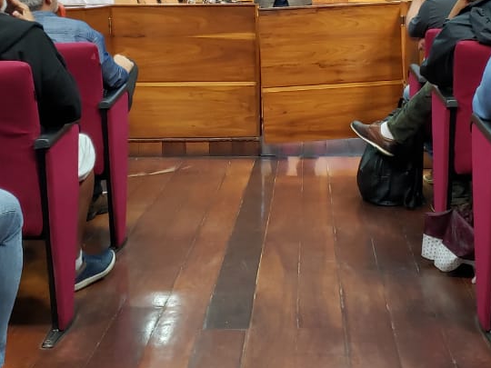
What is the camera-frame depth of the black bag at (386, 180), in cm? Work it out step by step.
Edge pixels: (356, 176), (422, 176)
True size across the line of sight ≈ 28.7 cm
Apparent size = 422 - 356 = 66 px
Focal length ≈ 760 px
Distance from the camera = focal length × true size / apparent size = 760 × 28.7 / 66 = 330.5 cm
